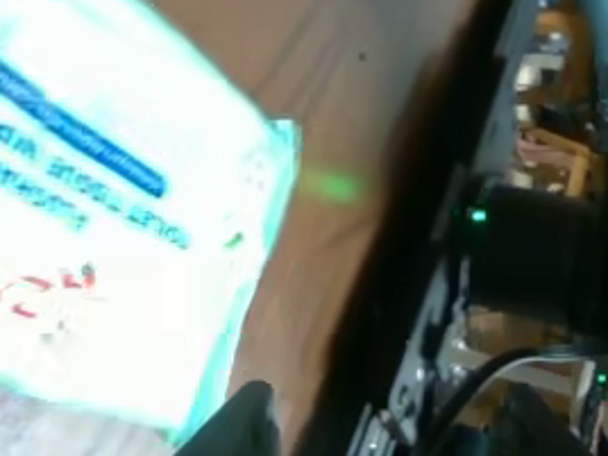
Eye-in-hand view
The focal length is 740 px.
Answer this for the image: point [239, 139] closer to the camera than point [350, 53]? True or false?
true
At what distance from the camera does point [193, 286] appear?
around 16.6 centimeters
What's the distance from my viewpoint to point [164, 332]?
around 16.2 centimeters
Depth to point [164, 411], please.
around 17.0 centimeters
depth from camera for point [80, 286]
around 13.8 centimeters
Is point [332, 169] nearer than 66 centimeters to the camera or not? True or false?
true
